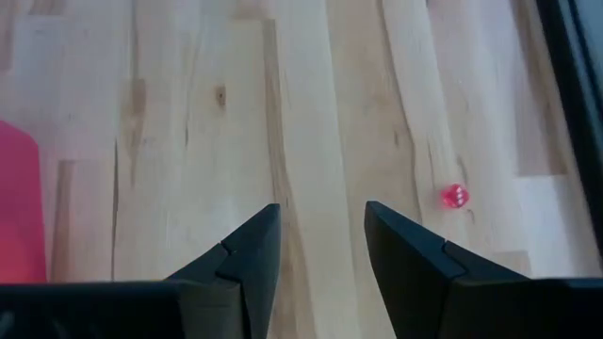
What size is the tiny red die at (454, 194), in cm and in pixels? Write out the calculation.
True size ≈ 1.8 cm
Opposite edges: (454, 184), (454, 208)
Size in pixels = 208 - 184 = 24 px
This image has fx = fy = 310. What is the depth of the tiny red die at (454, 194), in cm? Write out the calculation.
Depth = focal length × true size / size in pixels = 310 × 1.8 / 24 = 23.2 cm
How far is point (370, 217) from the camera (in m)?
0.099
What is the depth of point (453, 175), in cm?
23.7
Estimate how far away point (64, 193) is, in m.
0.231
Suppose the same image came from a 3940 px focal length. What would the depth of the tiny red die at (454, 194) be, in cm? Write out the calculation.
Depth = focal length × true size / size in pixels = 3940 × 1.8 / 24 = 295.5 cm
